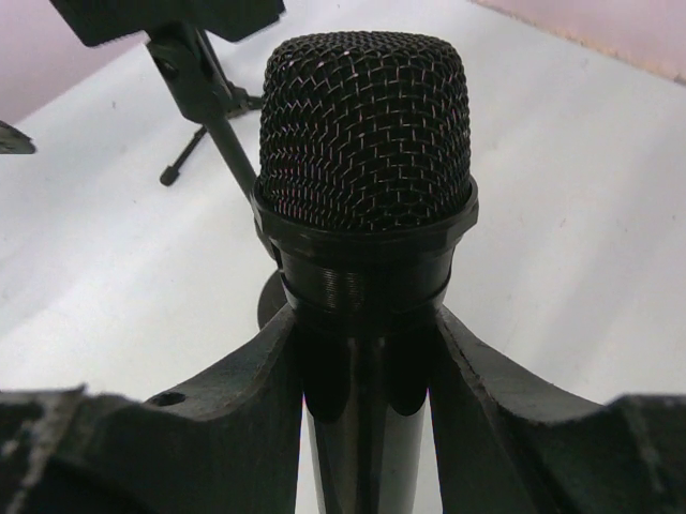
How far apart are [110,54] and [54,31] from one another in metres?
0.08

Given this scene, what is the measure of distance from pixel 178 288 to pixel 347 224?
15.98 inches

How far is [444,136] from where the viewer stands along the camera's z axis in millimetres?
90

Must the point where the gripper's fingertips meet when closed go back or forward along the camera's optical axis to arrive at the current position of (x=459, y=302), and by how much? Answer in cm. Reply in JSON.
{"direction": "forward", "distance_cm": 25.5}

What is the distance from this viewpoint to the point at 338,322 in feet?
0.34

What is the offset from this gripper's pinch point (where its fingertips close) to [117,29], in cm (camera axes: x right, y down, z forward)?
(-8.9, -9.9, 1.9)

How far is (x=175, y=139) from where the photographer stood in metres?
0.57

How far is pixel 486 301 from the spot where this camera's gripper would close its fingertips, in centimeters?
27.9

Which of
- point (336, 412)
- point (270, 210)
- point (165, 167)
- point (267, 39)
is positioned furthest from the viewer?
point (267, 39)

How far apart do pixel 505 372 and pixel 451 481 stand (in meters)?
0.03

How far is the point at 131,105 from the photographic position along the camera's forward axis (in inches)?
24.22

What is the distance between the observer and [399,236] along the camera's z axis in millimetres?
91

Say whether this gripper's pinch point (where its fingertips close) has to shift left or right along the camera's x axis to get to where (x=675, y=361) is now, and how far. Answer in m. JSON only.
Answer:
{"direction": "right", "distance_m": 0.256}

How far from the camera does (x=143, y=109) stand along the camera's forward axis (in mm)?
608

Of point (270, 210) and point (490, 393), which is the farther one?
point (270, 210)

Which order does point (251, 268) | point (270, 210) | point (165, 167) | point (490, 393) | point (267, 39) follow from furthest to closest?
point (267, 39) → point (165, 167) → point (251, 268) → point (270, 210) → point (490, 393)

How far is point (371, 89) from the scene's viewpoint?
84mm

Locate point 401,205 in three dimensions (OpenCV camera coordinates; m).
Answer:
(0.012, -0.010, 0.091)

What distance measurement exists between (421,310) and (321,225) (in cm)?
3.2

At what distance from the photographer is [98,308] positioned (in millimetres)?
465

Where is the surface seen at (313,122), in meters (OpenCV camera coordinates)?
(-0.005, -0.026, 0.088)

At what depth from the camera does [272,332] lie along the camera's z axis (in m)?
0.12

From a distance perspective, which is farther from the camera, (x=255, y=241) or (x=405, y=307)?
(x=255, y=241)

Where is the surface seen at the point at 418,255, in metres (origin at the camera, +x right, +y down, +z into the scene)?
(0.016, 0.000, 0.094)

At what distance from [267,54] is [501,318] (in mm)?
464

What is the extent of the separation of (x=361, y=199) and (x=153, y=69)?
665mm

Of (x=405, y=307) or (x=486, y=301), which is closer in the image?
(x=405, y=307)
